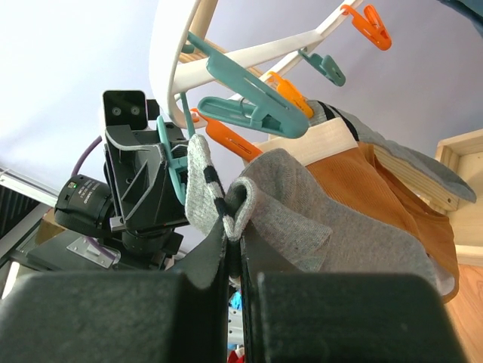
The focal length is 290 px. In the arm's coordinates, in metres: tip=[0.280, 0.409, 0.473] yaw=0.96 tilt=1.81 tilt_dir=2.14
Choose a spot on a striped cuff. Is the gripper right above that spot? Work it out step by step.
Striped cuff: pixel (202, 182)
Where the gripper would land: (236, 220)
Error right in the picture ≈ 0.012 m, after correcting for the viewing angle (in raw pixels, the point is left of the landing spot)
Error up in the picture ≈ -0.006 m, after correcting for the viewing angle (in raw pixels, the point is above the landing spot)
Picture right, in the arm's axes = (cos(yaw), sin(yaw)) = (cos(0.96), sin(0.96)) = (0.574, 0.819)
Picture up, in the arm's axes = (-sin(yaw), cos(yaw)) = (-0.819, 0.574)
Move = error right × picture right + error up × picture up = 0.012 × (0.574, 0.819) + (-0.006) × (-0.819, 0.574) = (0.012, 0.006) m
Goal = tip + move = (0.280, 0.409) + (0.012, 0.006) = (0.292, 0.415) m
Length of the move = √(0.012² + 0.006²) = 0.013 m
Lined up (within 0.02 m)? 0.013 < 0.02, so yes
